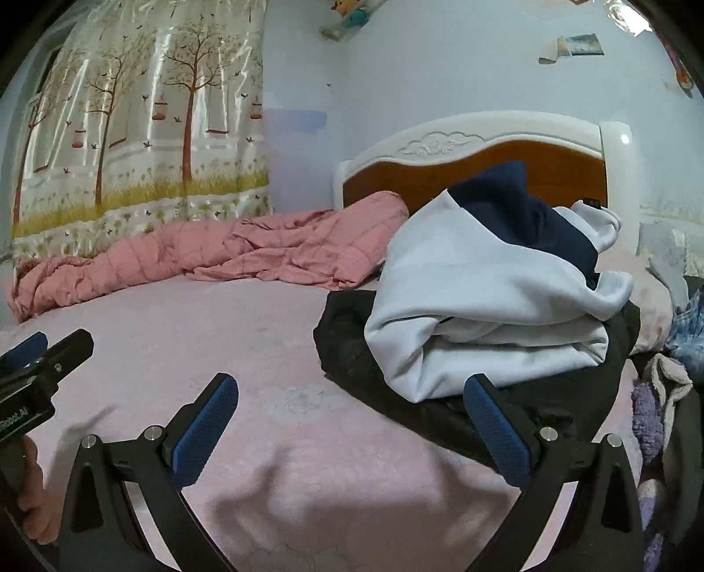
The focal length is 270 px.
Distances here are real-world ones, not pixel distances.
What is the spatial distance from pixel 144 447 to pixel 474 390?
11.9 cm

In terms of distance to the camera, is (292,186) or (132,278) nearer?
(132,278)

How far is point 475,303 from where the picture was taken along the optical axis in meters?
0.143

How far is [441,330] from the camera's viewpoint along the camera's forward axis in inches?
6.26

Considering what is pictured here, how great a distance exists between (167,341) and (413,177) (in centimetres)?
102.6

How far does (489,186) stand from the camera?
0.219 meters

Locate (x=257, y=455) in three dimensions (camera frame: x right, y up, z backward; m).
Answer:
(-0.072, -0.124, -0.173)

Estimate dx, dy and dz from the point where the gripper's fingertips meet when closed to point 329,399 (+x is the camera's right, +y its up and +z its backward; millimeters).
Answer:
(-21, -63, -115)

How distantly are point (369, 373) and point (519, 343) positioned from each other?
125 millimetres

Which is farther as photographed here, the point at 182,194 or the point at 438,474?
the point at 182,194

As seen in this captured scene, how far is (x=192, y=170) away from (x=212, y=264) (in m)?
0.616

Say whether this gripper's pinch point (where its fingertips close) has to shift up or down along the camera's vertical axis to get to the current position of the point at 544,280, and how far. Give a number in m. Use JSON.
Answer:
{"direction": "up", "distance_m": 0.044}

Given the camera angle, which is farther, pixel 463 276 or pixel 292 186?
pixel 292 186

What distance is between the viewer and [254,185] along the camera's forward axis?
124.2cm

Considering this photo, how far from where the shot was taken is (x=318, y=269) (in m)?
0.687

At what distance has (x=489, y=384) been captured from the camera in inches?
3.64

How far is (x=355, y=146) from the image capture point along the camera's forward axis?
4.567 ft

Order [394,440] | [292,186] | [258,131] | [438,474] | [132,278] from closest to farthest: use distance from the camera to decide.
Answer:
[438,474] < [394,440] < [132,278] < [258,131] < [292,186]

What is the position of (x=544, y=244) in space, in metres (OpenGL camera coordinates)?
(0.134, 0.035, -0.149)

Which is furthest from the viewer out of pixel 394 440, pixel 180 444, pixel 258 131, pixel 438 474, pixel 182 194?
pixel 258 131

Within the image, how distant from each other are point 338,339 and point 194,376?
19.2 centimetres

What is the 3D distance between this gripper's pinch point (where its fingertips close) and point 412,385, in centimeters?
5.2

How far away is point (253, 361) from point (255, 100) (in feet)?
4.730

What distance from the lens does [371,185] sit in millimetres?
1251

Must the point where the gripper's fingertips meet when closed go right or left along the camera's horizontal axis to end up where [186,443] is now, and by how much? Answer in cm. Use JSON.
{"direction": "left", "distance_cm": 5.0}

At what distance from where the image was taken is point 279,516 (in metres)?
0.120

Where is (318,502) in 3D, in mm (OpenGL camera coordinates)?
(-20, -131, -133)
